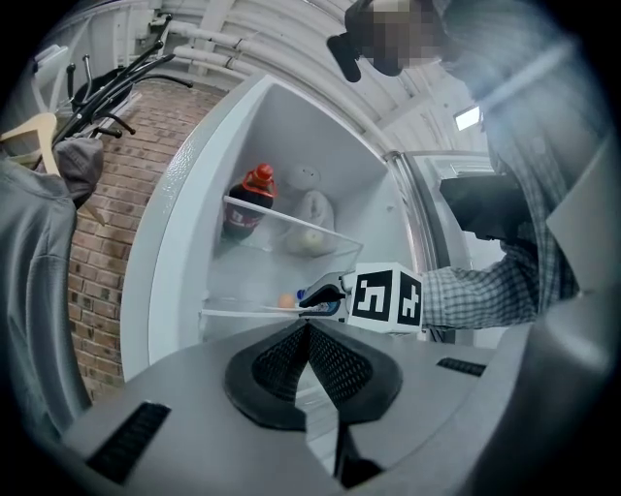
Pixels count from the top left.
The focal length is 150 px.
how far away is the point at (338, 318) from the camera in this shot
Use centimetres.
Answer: 20.2 centimetres
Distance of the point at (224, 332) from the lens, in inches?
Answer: 15.5 inches
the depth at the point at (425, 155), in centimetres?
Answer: 33.8 centimetres
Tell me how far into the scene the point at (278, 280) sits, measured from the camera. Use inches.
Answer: 21.9 inches
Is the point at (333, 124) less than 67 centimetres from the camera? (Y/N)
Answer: Y
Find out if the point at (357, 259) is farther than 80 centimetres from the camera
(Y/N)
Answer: N
